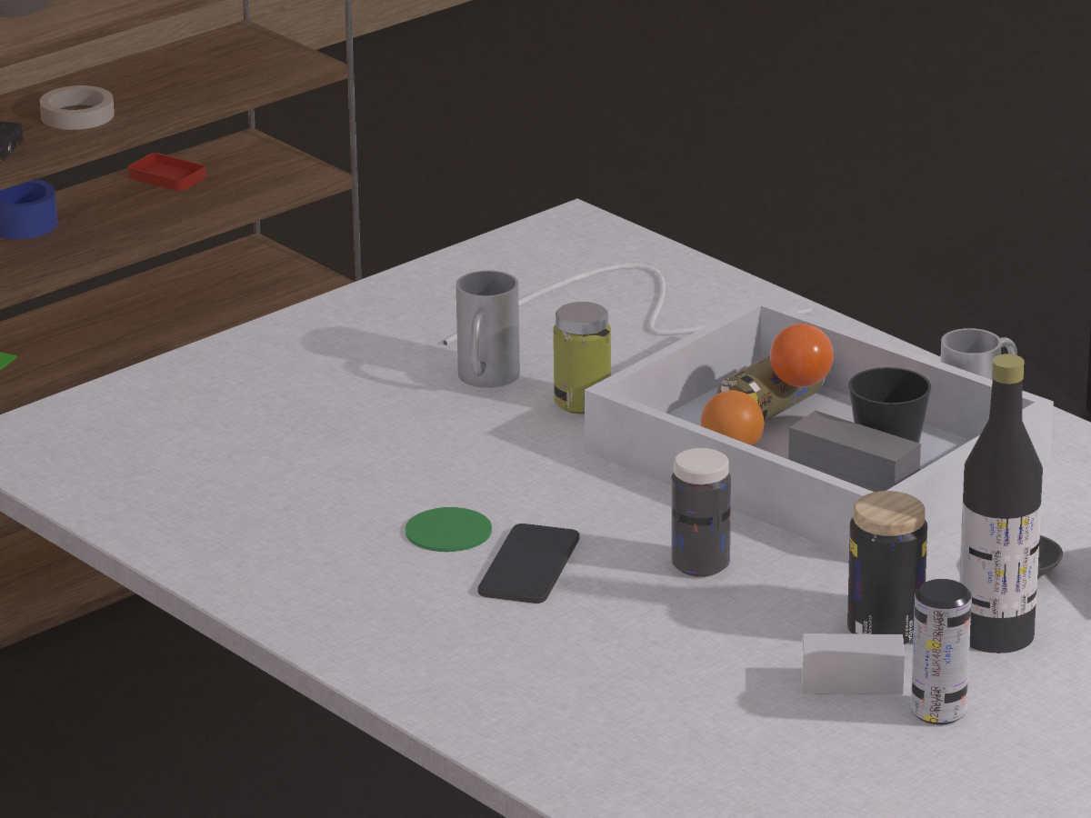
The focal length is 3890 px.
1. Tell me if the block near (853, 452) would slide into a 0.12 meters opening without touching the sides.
Yes
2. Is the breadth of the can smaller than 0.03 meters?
No
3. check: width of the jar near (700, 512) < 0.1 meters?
Yes
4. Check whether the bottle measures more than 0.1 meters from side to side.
No
